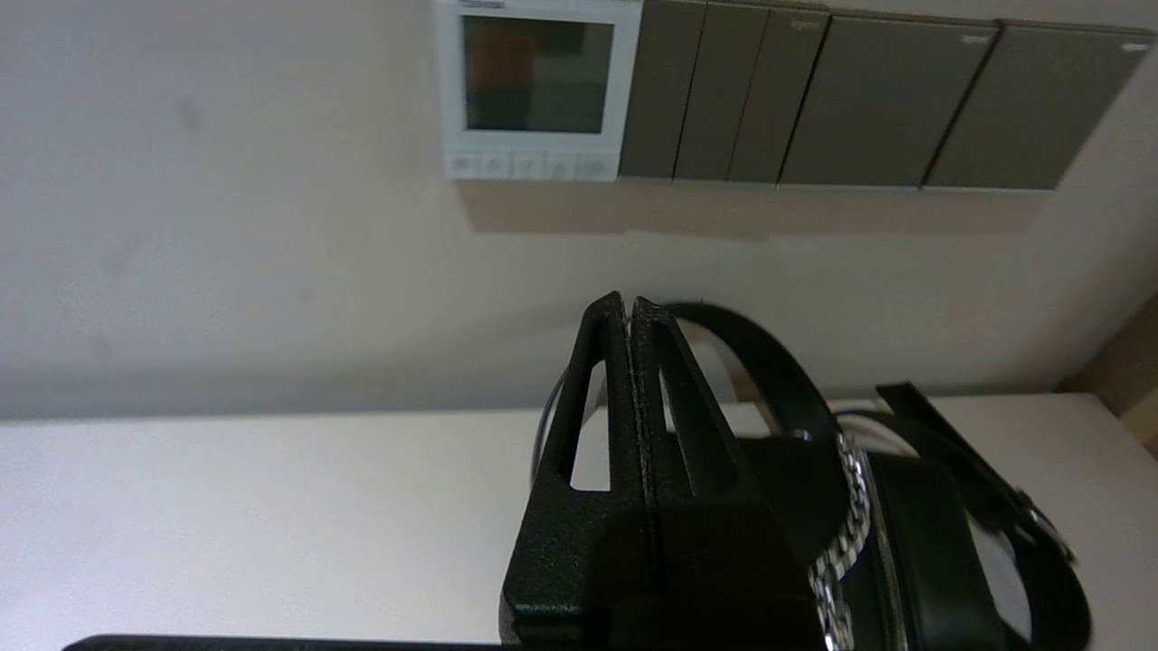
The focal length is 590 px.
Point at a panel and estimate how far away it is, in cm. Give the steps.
Location: (536, 89)
Edges: (440, 90), (628, 90)
Span in pixels = 628 - 440 = 188 px
True span: about 8.4 cm
Depth = focal length * true span / span in pixels = 590 * 8.4 / 188 = 26.4 cm
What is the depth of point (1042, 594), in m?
0.32
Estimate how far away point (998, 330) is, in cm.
42.9
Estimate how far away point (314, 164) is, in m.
0.29
